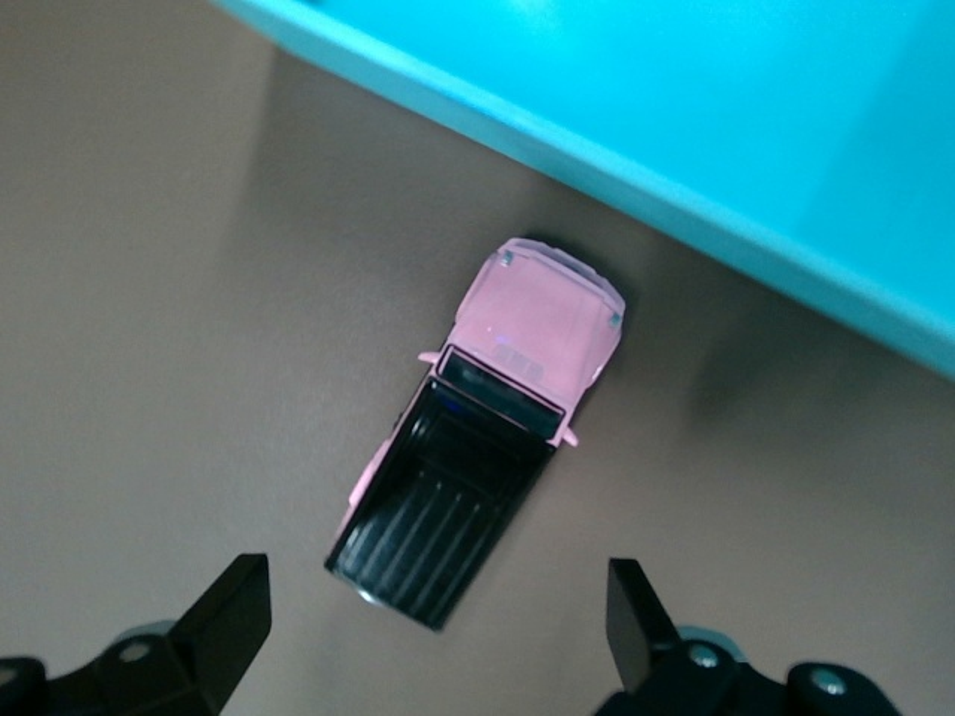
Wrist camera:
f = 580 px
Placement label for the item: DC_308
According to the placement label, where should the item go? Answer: DC_308
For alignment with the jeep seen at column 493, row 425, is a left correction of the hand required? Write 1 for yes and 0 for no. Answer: 0
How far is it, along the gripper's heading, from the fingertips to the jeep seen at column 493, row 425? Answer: 1.7 centimeters forward.
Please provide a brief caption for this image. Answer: Pink and black toy car between gripper fingers
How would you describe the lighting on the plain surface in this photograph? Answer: The lighting is uneven and rather dim, with soft shadows falling across the surface.
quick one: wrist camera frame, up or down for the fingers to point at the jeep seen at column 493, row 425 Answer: It has to go up to point at the jeep seen at column 493, row 425.
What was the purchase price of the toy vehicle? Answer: The price of the toy vehicle cannot be determined from the photo.
